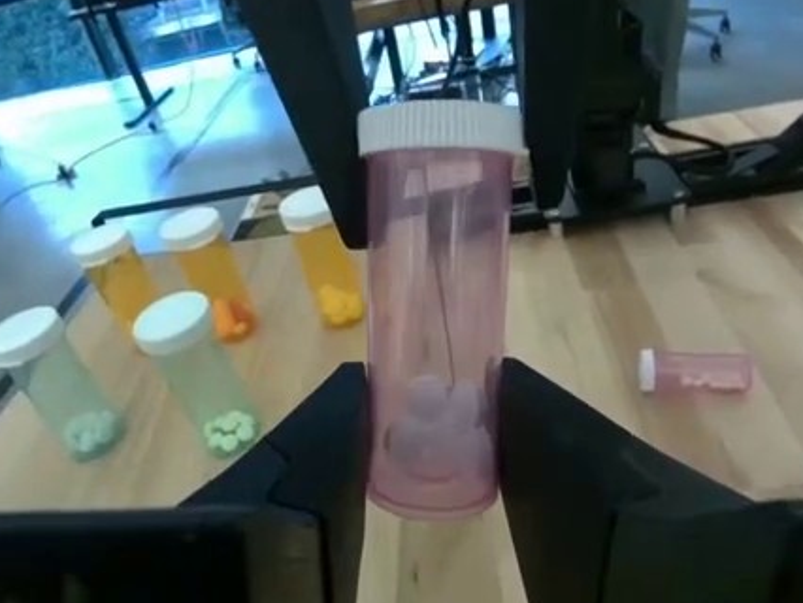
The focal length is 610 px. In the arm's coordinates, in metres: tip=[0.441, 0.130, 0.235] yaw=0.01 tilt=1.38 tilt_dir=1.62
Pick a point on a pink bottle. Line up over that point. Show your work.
Pink bottle: pixel (443, 147)
Going straight down, the gripper lands at: (424, 391)
Error right in the picture ≈ 0.011 m
Error up in the picture ≈ -0.002 m
Picture right, in the arm's axes = (cos(yaw), sin(yaw)) = (cos(0.01), sin(0.01)) = (1.000, 0.010)
Picture up, in the arm's axes = (-sin(yaw), cos(yaw)) = (-0.010, 1.000)
Move = error right * picture right + error up * picture up = 0.011 * (1.000, 0.010) + (-0.002) * (-0.010, 1.000) = (0.011, -0.002) m
Target = tip + move = (0.441, 0.130) + (0.011, -0.002) = (0.452, 0.128) m
Length of the move = sqrt(0.011^2 + (-0.002)^2) = 0.011 m
Lined up before moving (within 0.02 m)? 0.011 < 0.02, so yes
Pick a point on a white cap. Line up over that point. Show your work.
White cap: pixel (25, 336)
Going straight down, the gripper lands at: (424, 391)
Error right in the picture ≈ -0.142 m
Error up in the picture ≈ 0.092 m
Picture right, in the arm's axes = (cos(yaw), sin(yaw)) = (cos(0.01), sin(0.01)) = (1.000, 0.010)
Picture up, in the arm's axes = (-sin(yaw), cos(yaw)) = (-0.010, 1.000)
Move = error right * picture right + error up * picture up = -0.142 * (1.000, 0.010) + 0.092 * (-0.010, 1.000) = (-0.143, 0.091) m
Target = tip + move = (0.441, 0.130) + (-0.143, 0.091) = (0.298, 0.221) m
Length of the move = sqrt((-0.143)^2 + 0.091^2) = 0.169 m
Lined up before moving (within 0.02 m)? 0.169 >= 0.02, so no
